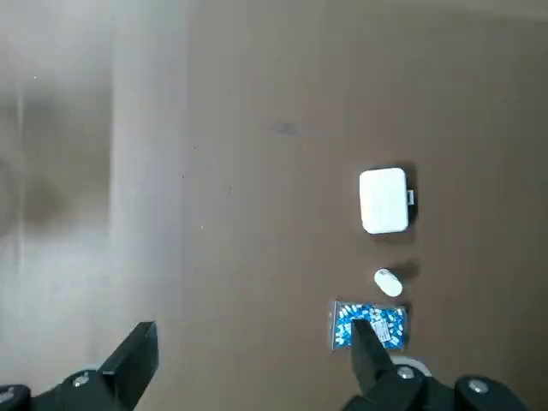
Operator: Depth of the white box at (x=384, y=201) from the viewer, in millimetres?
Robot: 551
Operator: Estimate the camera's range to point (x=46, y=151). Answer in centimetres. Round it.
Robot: 58
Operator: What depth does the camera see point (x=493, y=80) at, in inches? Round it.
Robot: 22
